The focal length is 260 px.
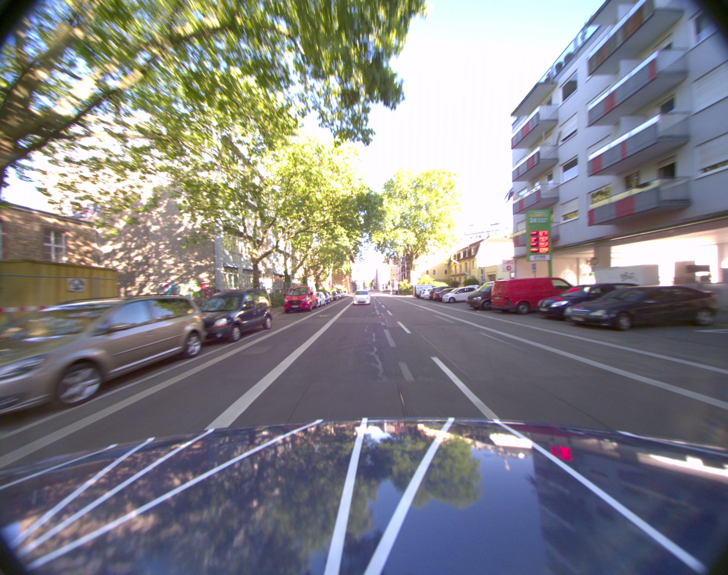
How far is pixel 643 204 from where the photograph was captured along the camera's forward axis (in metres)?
11.7

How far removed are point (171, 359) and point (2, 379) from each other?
2.65 metres

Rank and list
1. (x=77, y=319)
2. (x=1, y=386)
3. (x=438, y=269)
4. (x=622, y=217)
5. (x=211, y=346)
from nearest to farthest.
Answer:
(x=1, y=386)
(x=77, y=319)
(x=211, y=346)
(x=622, y=217)
(x=438, y=269)

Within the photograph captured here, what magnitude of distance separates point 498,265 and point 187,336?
162 feet

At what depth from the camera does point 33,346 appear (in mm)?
3896

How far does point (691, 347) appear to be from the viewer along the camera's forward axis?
651cm

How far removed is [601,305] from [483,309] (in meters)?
7.49

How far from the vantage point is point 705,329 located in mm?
8224

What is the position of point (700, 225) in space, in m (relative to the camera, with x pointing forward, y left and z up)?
(10.81, -14.15, 2.76)

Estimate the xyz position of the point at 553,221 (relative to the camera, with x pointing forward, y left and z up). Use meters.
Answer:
(19.74, -14.48, 5.27)

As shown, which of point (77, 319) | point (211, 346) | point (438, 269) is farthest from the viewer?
point (438, 269)

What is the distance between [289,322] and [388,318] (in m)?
5.40

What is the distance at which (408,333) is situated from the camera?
918 cm

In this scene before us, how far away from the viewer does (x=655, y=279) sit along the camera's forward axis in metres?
13.7

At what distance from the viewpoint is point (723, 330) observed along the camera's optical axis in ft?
26.6

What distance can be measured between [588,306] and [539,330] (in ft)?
6.20

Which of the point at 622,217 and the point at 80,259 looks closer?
the point at 622,217

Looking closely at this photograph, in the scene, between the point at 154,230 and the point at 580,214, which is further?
the point at 154,230

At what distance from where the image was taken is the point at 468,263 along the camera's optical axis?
5898 centimetres

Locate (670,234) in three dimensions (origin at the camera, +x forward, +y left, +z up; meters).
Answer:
(12.60, -15.04, 2.74)

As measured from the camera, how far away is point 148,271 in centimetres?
2299

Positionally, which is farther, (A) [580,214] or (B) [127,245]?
(B) [127,245]

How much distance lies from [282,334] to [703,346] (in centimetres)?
1249
